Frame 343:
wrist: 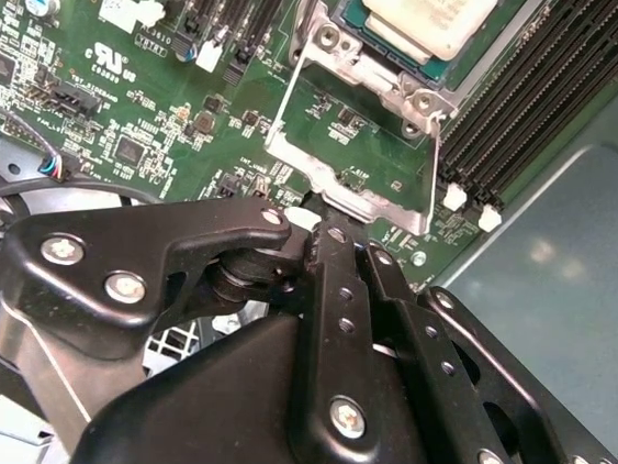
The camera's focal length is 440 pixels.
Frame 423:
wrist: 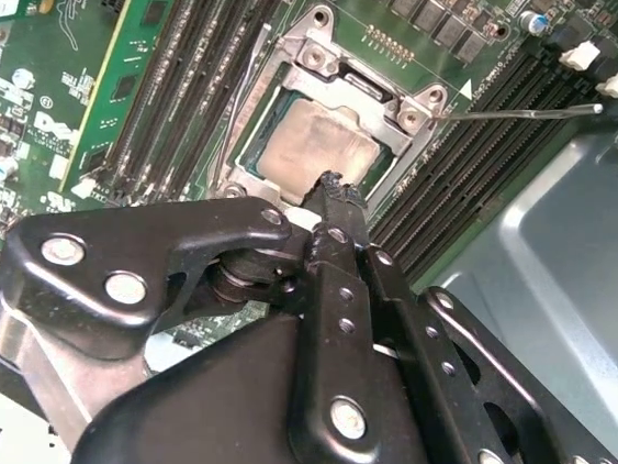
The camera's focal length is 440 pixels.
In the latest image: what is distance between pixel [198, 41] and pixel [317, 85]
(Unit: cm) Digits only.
4.9
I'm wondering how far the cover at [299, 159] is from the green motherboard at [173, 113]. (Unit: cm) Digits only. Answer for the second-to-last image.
5.6
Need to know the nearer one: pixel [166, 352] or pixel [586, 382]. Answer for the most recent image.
pixel [586, 382]
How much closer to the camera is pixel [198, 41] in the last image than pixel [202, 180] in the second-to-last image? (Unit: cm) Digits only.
3.4
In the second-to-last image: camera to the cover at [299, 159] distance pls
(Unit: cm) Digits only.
19.0
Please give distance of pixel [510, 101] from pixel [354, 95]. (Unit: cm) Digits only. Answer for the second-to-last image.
6.4
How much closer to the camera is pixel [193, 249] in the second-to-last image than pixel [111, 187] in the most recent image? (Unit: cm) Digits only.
10.2
